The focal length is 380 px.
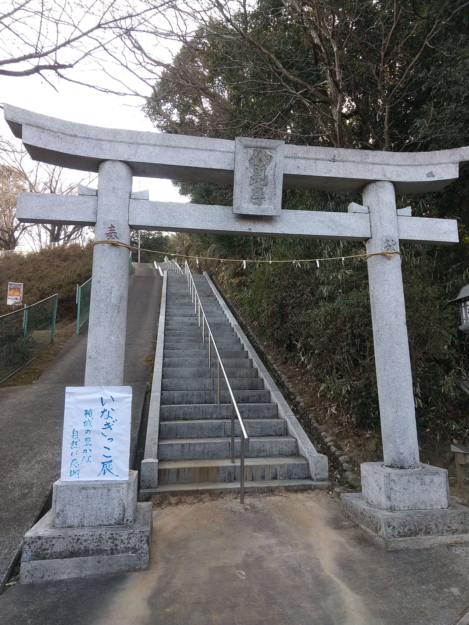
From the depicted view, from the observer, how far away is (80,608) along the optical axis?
2.54 metres

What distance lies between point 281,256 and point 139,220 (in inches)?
203

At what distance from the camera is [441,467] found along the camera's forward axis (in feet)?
17.6

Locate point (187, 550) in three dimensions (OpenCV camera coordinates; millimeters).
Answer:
(-405, 2061, 3309)

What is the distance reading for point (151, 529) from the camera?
10.9 ft

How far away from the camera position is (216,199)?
9703 mm

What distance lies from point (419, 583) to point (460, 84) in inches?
244

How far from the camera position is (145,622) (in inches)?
95.0

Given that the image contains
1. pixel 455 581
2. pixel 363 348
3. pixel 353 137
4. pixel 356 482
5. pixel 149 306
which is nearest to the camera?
pixel 455 581

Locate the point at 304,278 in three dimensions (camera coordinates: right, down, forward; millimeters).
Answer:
(1392, -672, 7617)

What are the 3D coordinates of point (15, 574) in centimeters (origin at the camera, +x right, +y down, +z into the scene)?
(-169, 202, 295)

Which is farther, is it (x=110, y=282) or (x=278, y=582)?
(x=110, y=282)

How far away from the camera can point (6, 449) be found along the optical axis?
4.72 metres

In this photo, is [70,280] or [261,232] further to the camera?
[70,280]

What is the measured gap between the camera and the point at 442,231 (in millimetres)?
4324

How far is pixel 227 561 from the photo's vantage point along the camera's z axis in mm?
3119

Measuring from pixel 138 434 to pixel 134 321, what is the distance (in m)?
7.03

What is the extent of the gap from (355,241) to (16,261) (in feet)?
51.9

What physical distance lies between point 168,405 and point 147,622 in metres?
3.48

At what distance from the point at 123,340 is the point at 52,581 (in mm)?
1975

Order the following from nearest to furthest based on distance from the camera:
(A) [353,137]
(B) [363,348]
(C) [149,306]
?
(B) [363,348]
(A) [353,137]
(C) [149,306]

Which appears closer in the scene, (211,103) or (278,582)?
(278,582)

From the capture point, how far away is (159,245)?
1198 inches
